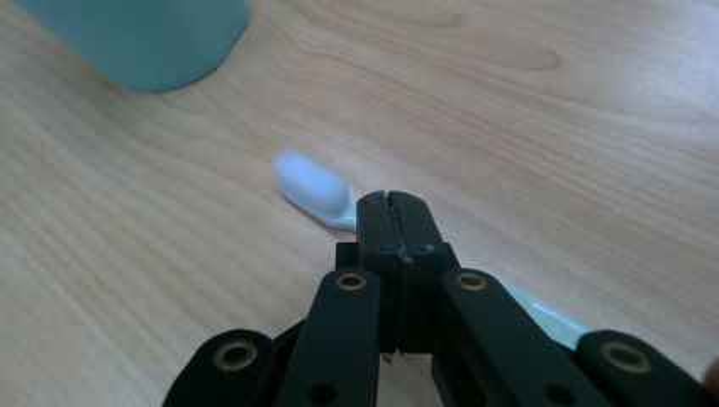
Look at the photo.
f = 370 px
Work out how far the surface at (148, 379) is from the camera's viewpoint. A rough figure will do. It's 11 cm away.
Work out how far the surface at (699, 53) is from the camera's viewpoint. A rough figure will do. It's 13 cm away.
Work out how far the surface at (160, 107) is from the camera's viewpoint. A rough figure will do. It's 15 cm away.
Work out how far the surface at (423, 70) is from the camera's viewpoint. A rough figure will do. It's 14 cm away.
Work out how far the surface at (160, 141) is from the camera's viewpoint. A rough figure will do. It's 14 cm away.
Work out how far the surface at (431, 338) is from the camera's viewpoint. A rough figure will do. It's 8 cm away.
